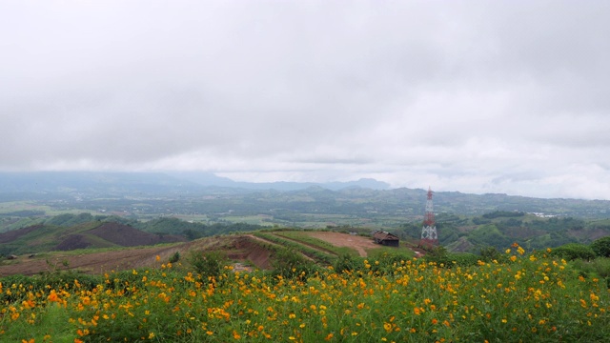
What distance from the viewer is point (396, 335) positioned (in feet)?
15.8

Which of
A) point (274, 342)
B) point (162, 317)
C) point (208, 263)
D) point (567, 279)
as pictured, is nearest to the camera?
point (274, 342)

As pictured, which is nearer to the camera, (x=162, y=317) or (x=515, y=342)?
(x=515, y=342)

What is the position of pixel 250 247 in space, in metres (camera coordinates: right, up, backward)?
(-6.47, -8.94, -42.94)

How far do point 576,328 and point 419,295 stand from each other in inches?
84.9

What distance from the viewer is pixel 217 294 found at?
6.84 meters

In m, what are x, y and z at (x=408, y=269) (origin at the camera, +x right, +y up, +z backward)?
(2.54, -2.40, -8.93)

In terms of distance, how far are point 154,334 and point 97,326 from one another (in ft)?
3.26

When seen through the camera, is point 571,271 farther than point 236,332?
Yes

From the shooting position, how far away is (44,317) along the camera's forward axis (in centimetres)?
558

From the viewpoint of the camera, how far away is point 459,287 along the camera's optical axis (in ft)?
21.9

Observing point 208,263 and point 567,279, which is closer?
point 567,279

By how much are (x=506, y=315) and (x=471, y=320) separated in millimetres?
494

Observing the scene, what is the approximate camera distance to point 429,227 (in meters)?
68.4

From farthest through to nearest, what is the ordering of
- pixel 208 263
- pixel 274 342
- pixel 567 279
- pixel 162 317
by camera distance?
pixel 208 263
pixel 567 279
pixel 162 317
pixel 274 342

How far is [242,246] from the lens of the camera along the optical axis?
43.9 meters

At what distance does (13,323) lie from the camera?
5.38m

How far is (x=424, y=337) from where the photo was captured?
490 centimetres

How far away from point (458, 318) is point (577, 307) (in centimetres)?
184

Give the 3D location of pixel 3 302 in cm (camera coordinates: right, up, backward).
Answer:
(-719, -313, -868)

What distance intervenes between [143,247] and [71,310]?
200 ft

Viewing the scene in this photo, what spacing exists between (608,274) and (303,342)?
1049cm

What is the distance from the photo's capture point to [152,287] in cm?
680
